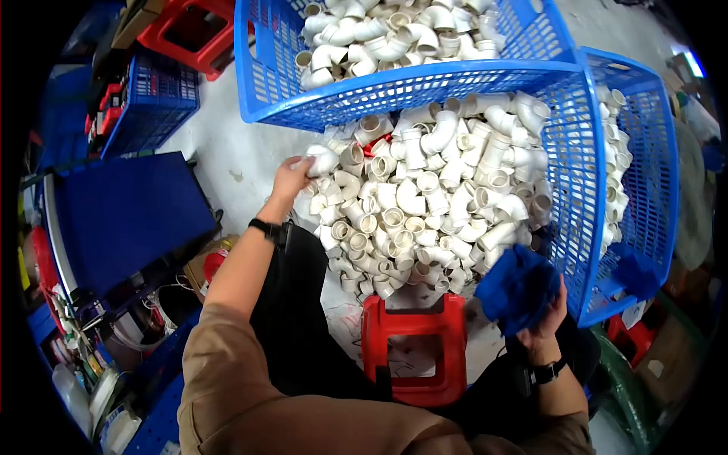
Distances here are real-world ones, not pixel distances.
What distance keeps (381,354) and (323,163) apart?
55.7 cm

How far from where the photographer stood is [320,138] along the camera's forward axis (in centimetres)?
75.8

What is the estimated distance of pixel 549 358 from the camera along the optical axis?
0.862 ft

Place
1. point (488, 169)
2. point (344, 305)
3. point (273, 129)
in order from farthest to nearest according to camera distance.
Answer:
point (344, 305)
point (273, 129)
point (488, 169)

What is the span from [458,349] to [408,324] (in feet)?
0.642

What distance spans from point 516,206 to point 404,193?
0.316 m

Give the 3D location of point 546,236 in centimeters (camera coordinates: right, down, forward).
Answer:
(59.5, 4.1, 65.8)

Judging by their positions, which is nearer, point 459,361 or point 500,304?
point 500,304

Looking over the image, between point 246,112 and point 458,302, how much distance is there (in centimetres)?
92.1

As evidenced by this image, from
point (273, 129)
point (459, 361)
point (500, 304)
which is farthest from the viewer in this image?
point (273, 129)

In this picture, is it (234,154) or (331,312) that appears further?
(331,312)

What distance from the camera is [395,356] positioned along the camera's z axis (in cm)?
98.9

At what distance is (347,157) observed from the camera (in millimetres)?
676

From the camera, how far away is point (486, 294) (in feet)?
1.157

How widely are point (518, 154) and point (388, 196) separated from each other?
0.377 m

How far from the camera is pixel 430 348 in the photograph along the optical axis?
39.16 inches

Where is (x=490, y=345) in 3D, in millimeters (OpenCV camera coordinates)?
(583, 618, 976)

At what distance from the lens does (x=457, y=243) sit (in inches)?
27.99

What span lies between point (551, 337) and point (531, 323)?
2.06 inches

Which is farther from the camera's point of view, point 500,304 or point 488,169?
point 488,169

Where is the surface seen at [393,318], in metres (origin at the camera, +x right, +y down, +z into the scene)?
(0.060, 0.331, 0.778)

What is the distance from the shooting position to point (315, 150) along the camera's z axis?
53.0cm

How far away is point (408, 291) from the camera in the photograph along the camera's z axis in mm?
899
